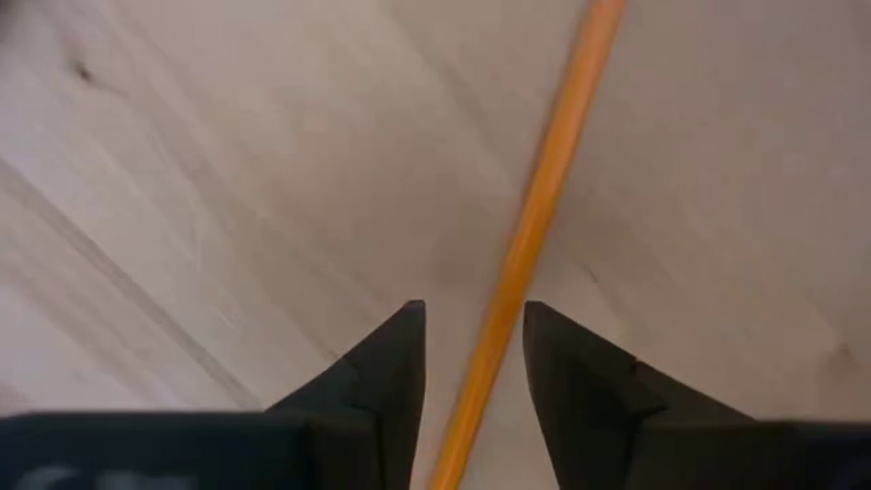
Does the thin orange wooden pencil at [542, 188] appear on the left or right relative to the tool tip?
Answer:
right
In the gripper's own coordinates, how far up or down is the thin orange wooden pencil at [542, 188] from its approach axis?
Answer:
up: 3.0 cm
